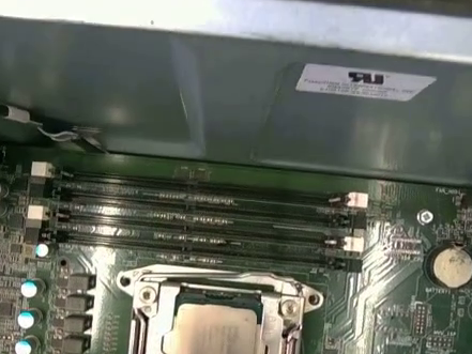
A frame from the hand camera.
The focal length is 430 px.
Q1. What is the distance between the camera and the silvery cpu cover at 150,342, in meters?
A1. Somewhere near 0.205 meters.

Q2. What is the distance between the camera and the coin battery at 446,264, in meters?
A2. Somewhere near 0.207 meters.

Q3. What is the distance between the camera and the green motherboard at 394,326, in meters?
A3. Somewhere near 0.212 meters.

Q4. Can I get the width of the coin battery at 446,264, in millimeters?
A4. Best guess: 23 millimeters.

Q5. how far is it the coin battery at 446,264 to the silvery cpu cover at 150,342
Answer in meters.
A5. approx 0.149 meters

